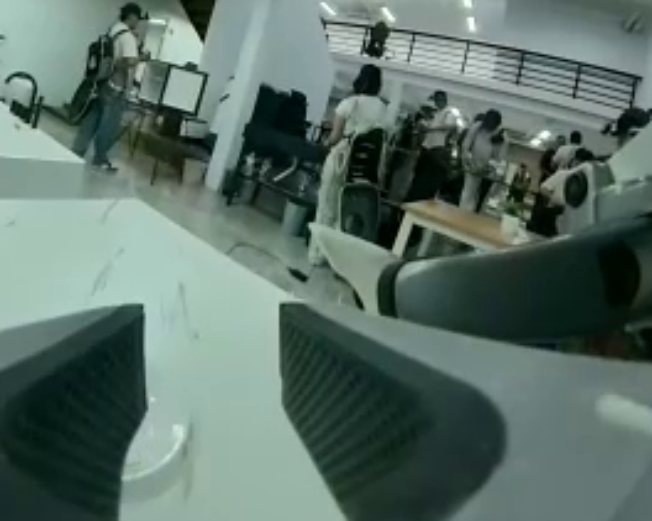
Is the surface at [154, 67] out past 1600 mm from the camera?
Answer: yes
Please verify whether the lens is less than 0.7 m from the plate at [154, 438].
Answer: yes
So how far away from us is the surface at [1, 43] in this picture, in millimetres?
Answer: 2934 mm
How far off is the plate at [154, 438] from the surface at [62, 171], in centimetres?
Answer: 153.0 cm
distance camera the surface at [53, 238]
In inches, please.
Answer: 18.9 in
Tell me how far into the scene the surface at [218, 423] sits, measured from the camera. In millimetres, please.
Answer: 349 mm
